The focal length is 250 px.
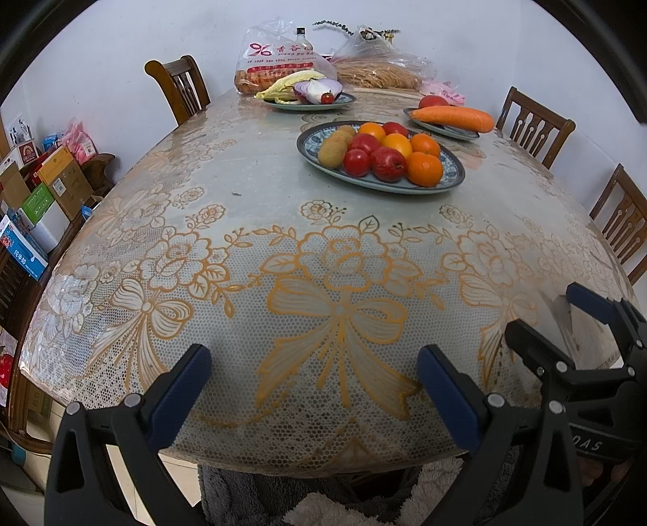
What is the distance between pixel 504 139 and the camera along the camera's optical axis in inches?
15.49

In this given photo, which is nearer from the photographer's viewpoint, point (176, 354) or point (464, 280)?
point (176, 354)

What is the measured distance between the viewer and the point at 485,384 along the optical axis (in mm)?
99

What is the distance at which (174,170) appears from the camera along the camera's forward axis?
0.241 meters

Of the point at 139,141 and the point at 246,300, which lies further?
the point at 139,141

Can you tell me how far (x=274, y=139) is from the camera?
27.8 cm

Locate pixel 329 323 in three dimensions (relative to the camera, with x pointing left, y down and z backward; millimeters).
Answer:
(-9, 24, -125)

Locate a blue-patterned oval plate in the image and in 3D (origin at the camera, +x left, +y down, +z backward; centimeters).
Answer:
(453,176), at (-13.9, -9.9, -20.2)

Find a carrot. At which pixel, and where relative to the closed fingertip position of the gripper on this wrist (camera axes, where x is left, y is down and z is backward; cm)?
[453,117], offset (-23.0, -29.3, -16.3)

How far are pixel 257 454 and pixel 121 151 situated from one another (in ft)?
5.749

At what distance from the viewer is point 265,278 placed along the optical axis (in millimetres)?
143

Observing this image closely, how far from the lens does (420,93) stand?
1.884 ft

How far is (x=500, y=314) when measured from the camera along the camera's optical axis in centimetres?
12.4

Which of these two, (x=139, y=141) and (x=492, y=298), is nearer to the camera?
(x=492, y=298)

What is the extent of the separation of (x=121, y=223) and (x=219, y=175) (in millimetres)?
112

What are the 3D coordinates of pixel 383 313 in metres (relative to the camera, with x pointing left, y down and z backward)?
(-0.038, 0.020, -0.128)

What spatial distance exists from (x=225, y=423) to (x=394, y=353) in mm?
88

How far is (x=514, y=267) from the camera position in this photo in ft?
0.487

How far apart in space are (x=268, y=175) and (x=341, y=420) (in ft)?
0.680
